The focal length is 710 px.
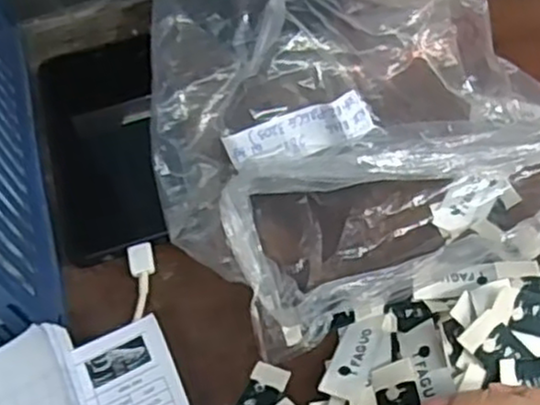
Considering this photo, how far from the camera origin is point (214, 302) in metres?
0.376

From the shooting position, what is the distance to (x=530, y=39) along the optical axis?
442mm

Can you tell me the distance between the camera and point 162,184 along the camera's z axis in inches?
15.20

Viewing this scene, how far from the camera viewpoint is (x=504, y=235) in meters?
0.354

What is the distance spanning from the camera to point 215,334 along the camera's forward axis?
36.4cm

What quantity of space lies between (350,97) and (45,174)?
0.186 m

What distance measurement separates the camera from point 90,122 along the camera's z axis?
0.611m

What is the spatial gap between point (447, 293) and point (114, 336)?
160mm

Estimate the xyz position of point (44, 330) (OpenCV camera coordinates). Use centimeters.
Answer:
(-9.7, 5.6, 32.6)

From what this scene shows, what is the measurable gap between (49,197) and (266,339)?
0.164 metres

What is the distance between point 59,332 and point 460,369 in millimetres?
180

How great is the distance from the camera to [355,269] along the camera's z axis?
370 mm

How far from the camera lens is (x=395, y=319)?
0.338m

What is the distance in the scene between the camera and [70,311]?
1.264 feet

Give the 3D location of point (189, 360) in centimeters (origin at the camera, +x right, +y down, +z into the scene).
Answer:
(-3.9, 7.9, 36.0)

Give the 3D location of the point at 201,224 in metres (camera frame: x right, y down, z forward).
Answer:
(-0.035, 0.012, 0.390)
